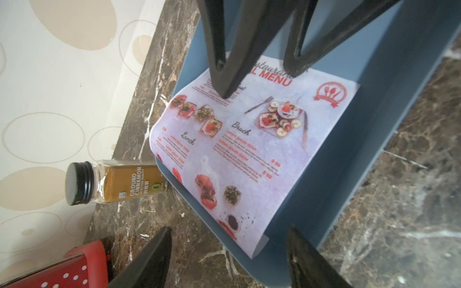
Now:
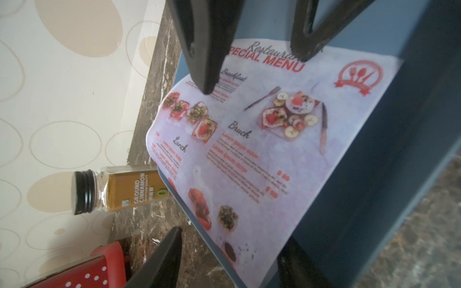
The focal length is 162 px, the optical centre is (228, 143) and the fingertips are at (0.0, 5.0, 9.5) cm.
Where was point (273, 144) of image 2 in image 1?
[267, 140]
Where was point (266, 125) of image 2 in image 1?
[262, 126]
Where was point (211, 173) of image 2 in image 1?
[218, 161]
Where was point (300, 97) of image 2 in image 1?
[288, 106]
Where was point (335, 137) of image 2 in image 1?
[313, 136]
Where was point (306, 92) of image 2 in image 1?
[292, 102]
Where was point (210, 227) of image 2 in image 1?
[215, 206]
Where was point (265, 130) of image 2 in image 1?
[262, 130]
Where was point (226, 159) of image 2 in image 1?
[231, 150]
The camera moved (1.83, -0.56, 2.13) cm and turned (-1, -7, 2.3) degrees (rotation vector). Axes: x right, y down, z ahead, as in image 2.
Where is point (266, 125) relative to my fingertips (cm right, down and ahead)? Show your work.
In image 1: (262, 126)
Lens distortion: small
Without the rotation = (262, 126) rotated by (1, 7, -2.3) degrees = (283, 121)
Parallax in x = 283 - 266 = 17 px
Pixels from centre = 283 - 228 = 55 px
Depth = (focal length * move right - pixels from centre * move ahead) / parallax = (162 * 1.83 - 55 * 2.13) / 17 = (296.46 - 117.15) / 17 = 179.31 / 17 = 10.5 cm
Right of the camera = (x - centre x) * depth / focal length = (266 - 228) * 10.5 / 162 = 2.5 cm
Down from the camera = (y - centre y) * depth / focal length = (125 - 143) * 10.5 / 162 = -1.2 cm
Offset = (right, down, depth) - fingertips = (2.5, -1.2, 10.5) - (0.0, 5.0, 9.5) = (2.5, -6.2, 1.0) cm
Would the fingertips close on that exact spot? no
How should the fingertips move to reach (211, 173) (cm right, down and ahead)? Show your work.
In image 1: (218, 161)
Lens distortion: small
Without the rotation = (218, 161) rotated by (1, 7, -2.3) degrees = (238, 158)
Parallax in x = 238 - 211 = 27 px
Pixels from centre = 238 - 228 = 10 px
Depth = (focal length * move right - pixels from centre * move ahead) / parallax = (162 * 1.83 - 10 * 2.13) / 27 = (296.46 - 21.3) / 27 = 275.16 / 27 = 10.2 cm
Right of the camera ≈ -1.1 cm
Down from the camera ≈ 1.7 cm
Offset = (right, down, depth) - fingertips = (-1.1, 1.7, 10.2) - (0.0, 5.0, 9.5) = (-1.1, -3.3, 0.7) cm
Would the fingertips close on that exact spot? no
